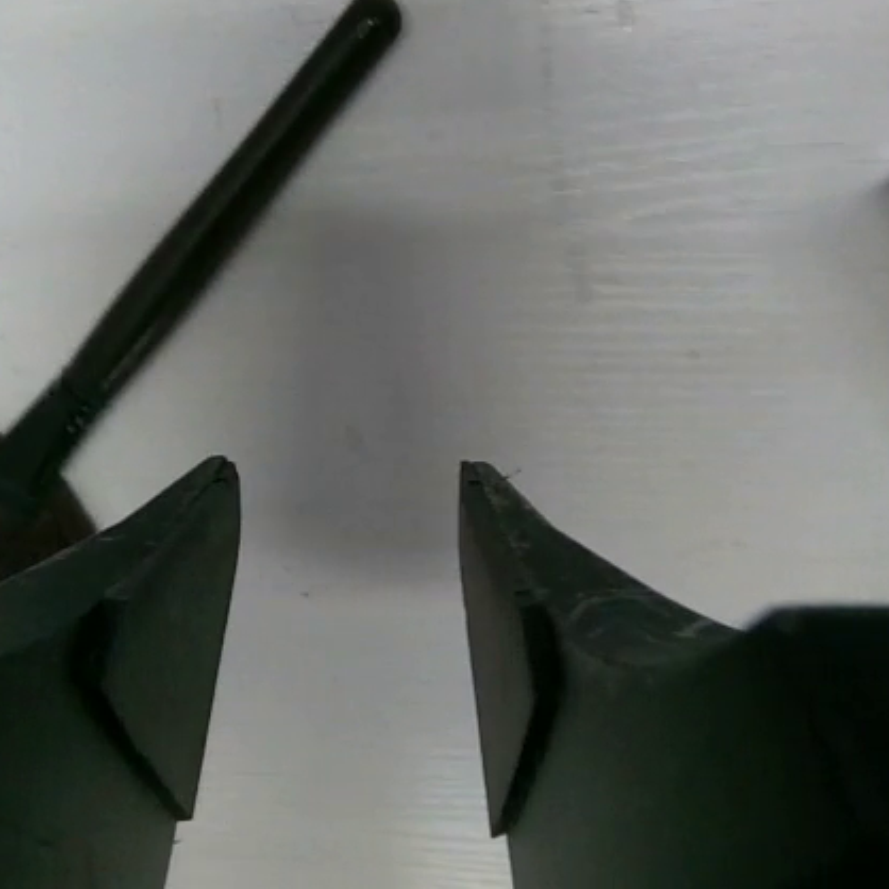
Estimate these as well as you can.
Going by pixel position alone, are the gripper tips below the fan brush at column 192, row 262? yes
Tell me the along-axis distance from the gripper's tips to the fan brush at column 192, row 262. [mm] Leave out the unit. 52
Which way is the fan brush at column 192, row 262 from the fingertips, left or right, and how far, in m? left: 0.035
